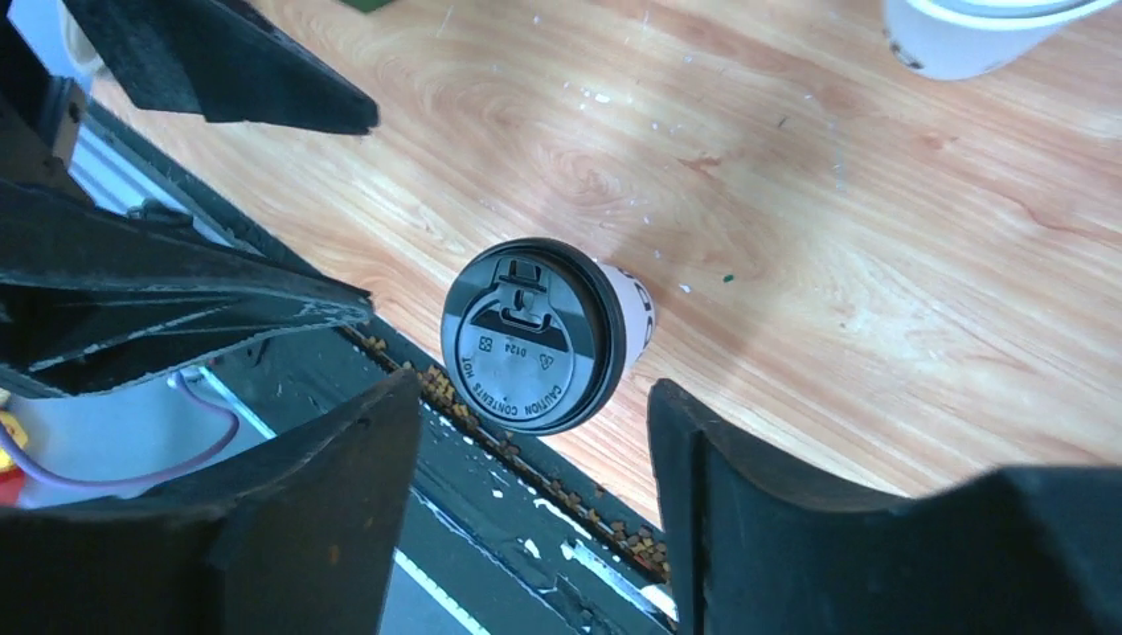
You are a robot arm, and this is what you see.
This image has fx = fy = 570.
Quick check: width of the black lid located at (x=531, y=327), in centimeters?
about 8.4 cm
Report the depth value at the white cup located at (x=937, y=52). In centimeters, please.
about 22.9 cm
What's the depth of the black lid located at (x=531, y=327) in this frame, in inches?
about 9.6 in
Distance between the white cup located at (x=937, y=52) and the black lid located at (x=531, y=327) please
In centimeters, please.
about 20.1 cm
